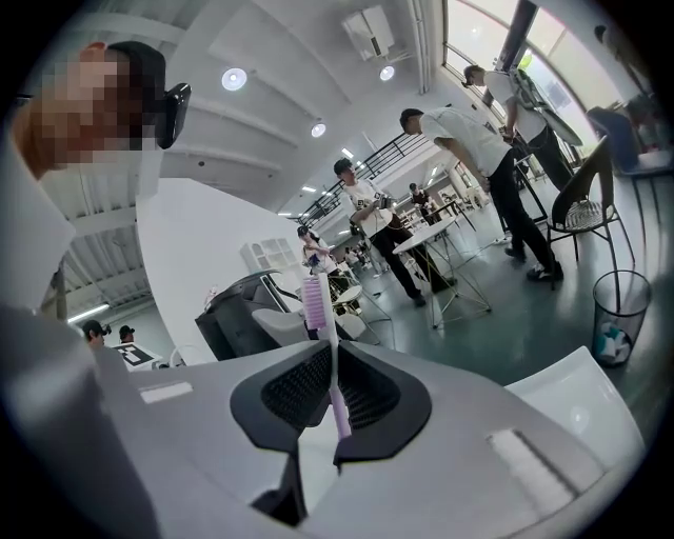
Question: how far behind the toothbrush at <324, 315>, depth-wise, is pixel <213, 152>? Roughly is fine.
Answer: around 357 centimeters

Question: The toothbrush at <324, 315> to pixel <412, 154>, how far? Roughly is fine.
Answer: around 621 centimeters

Question: the depth at pixel <206, 227>? Roughly is fine.
Answer: around 218 centimeters

